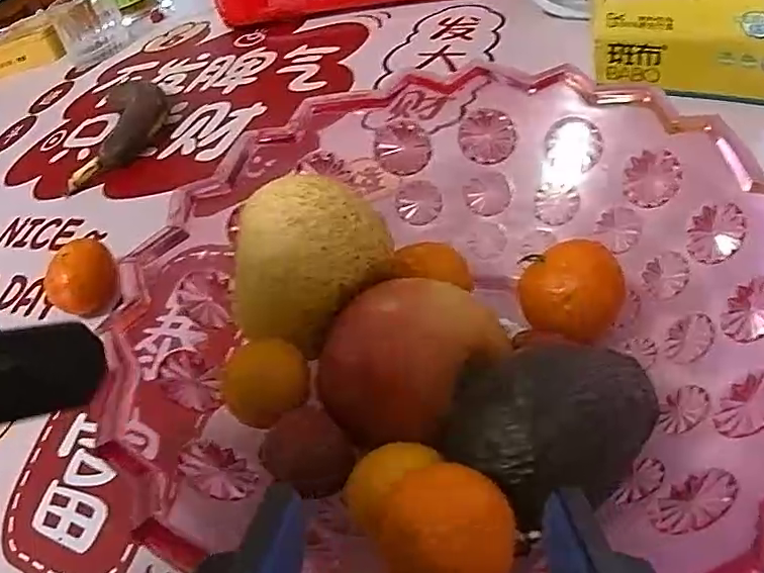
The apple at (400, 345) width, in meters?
Measured across, the apple at (400, 345) comes to 0.061 meters.
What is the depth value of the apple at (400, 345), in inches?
The estimated depth of the apple at (400, 345) from the camera is 7.8 inches.
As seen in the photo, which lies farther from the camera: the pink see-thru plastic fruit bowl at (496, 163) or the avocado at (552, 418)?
In this photo, of the pink see-thru plastic fruit bowl at (496, 163) and the avocado at (552, 418), the more distant one is the pink see-thru plastic fruit bowl.
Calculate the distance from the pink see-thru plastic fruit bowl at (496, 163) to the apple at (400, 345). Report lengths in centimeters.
In the real scene, the pink see-thru plastic fruit bowl at (496, 163) and the apple at (400, 345) are separated by 14.0 centimeters, point to point.
